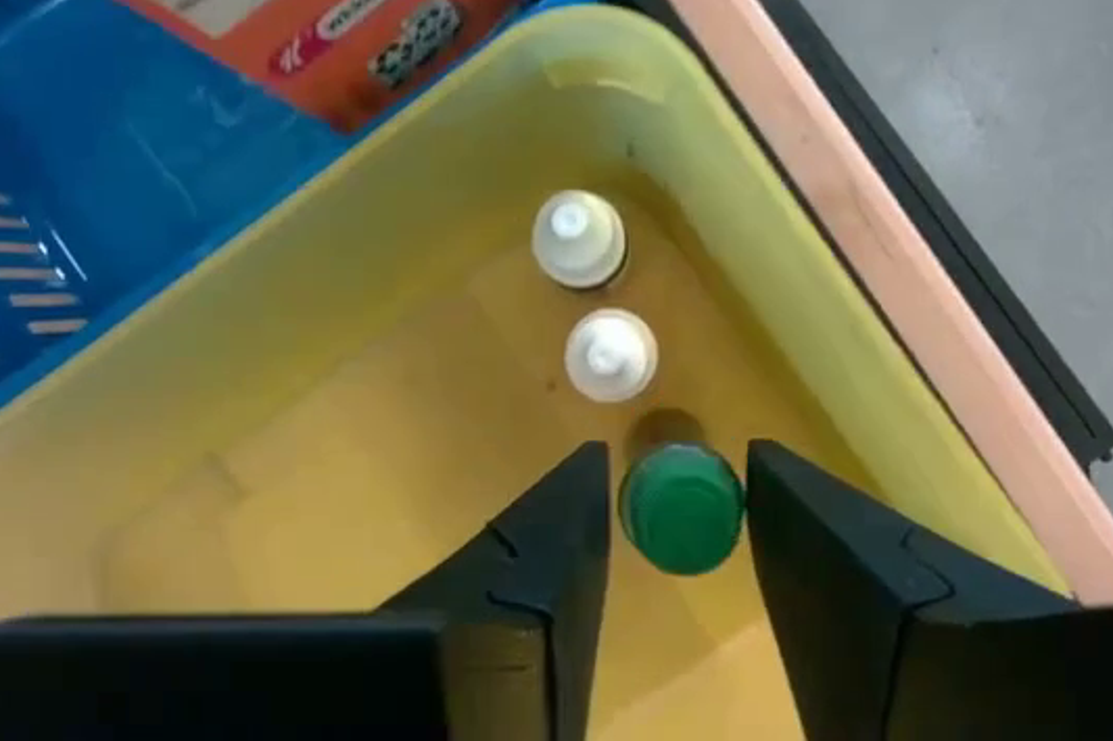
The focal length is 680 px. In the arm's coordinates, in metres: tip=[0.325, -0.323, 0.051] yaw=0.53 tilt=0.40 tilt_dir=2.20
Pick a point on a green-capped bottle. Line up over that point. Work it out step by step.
Green-capped bottle: pixel (681, 510)
Spot straight below the gripper: (690, 476)
Error right in the picture ≈ -0.002 m
Error up in the picture ≈ -0.003 m
Picture right, in the arm's axes = (cos(yaw), sin(yaw)) = (cos(0.53), sin(0.53)) = (0.863, 0.506)
Picture up, in the arm's axes = (-sin(yaw), cos(yaw)) = (-0.506, 0.863)
Move = error right * picture right + error up * picture up = -0.002 * (0.863, 0.506) + (-0.003) * (-0.506, 0.863) = (0.000, -0.004) m
Target = tip + move = (0.325, -0.323) + (0.000, -0.004) = (0.325, -0.327) m
Length of the move = sqrt(0.000^2 + (-0.004)^2) = 0.004 m
Already lined up (within 0.02 m)? 0.004 < 0.02, so yes
